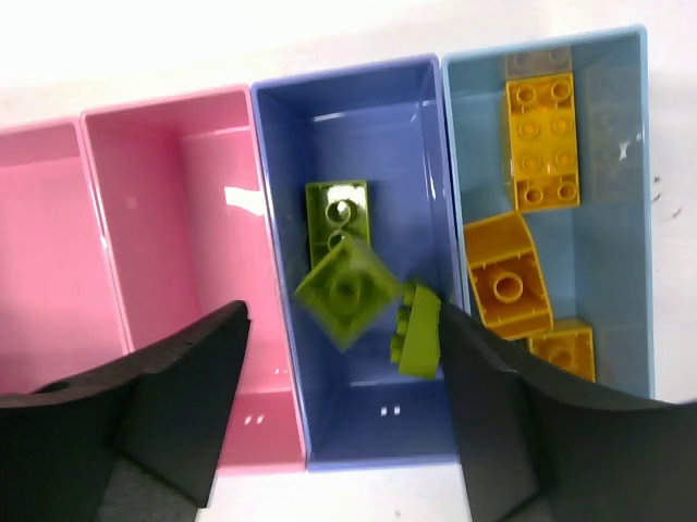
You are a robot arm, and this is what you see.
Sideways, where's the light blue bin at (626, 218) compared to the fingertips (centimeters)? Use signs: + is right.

11.8

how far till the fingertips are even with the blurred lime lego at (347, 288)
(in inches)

1.4

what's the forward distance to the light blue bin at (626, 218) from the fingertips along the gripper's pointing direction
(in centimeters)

4.6

